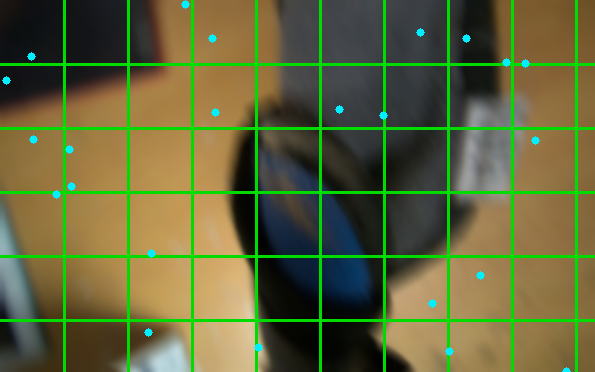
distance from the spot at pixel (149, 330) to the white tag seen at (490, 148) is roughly 30 centimeters
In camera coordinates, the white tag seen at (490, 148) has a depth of 6 centimeters.
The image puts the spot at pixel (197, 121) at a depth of 20 centimeters.
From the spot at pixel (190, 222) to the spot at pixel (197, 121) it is 9 centimeters.
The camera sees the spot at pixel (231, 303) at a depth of 20 centimeters.
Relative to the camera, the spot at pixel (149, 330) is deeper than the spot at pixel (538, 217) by 5 centimeters.
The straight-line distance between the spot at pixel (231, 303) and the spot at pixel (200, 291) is 3 centimeters.
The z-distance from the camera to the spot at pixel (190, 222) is 20 centimeters.
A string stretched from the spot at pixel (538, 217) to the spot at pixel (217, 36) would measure 31 centimeters.
